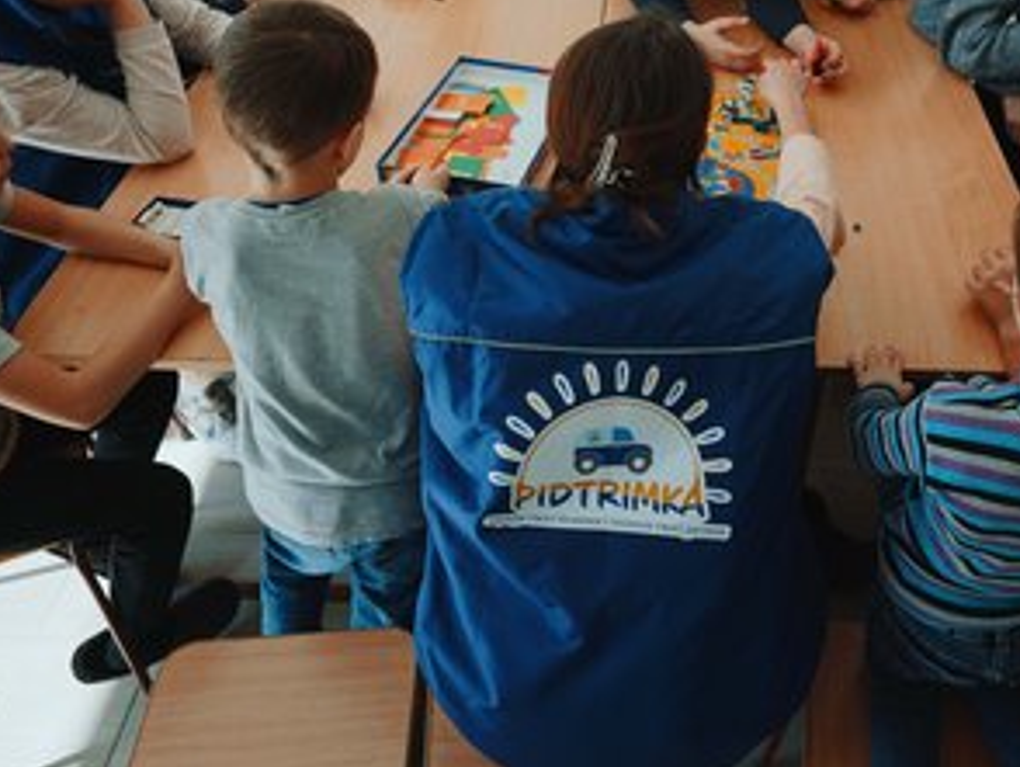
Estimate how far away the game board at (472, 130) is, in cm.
182.2
